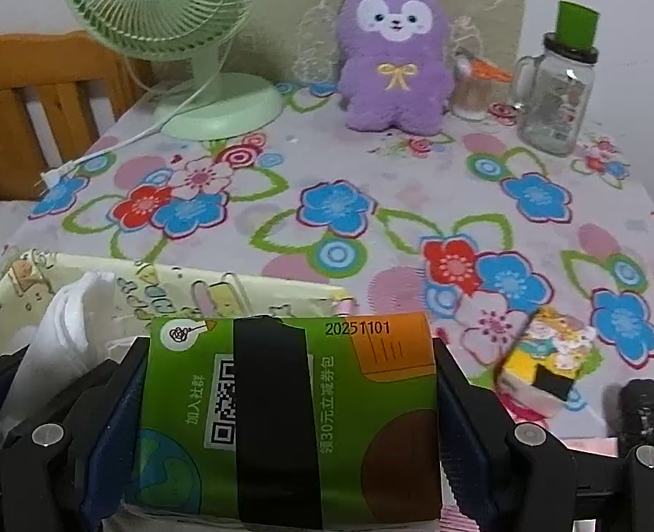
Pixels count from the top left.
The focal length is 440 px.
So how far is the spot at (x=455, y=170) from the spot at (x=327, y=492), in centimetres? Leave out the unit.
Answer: 43.1
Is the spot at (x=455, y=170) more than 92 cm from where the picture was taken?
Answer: no
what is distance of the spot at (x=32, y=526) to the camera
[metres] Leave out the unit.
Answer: 0.048
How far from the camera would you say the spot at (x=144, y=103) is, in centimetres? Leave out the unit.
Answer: 57.5
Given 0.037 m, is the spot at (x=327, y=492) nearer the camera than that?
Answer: no
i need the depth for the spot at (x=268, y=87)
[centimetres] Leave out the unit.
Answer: 55.6
